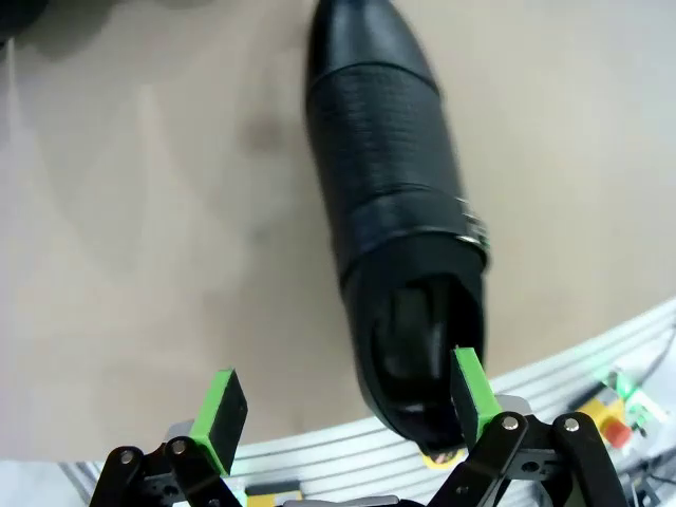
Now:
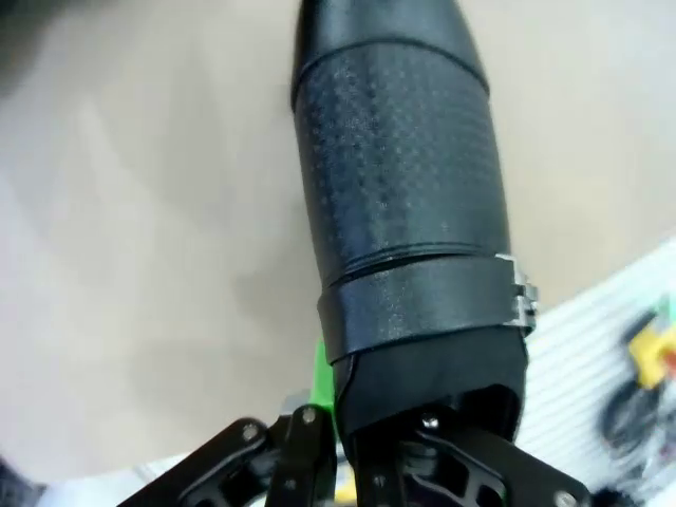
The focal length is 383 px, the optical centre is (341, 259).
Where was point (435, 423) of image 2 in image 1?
on the gripper
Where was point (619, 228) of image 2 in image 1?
[590, 308]
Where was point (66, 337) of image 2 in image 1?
[61, 322]
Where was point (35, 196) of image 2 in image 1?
[65, 172]
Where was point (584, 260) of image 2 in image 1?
[557, 331]
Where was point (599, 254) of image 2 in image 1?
[570, 328]
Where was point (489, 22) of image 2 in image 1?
[525, 119]
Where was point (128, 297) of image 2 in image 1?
[143, 296]
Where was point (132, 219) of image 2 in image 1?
[169, 221]
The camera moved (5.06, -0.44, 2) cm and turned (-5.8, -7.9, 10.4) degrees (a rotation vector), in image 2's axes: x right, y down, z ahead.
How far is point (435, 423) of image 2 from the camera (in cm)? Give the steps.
In image 1: it moves with the camera, so can't triangulate
Depth by eye: about 9.5 cm
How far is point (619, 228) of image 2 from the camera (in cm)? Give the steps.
In image 1: (590, 308)
Lens distortion: too large to triangulate
Depth by eye: about 23.8 cm
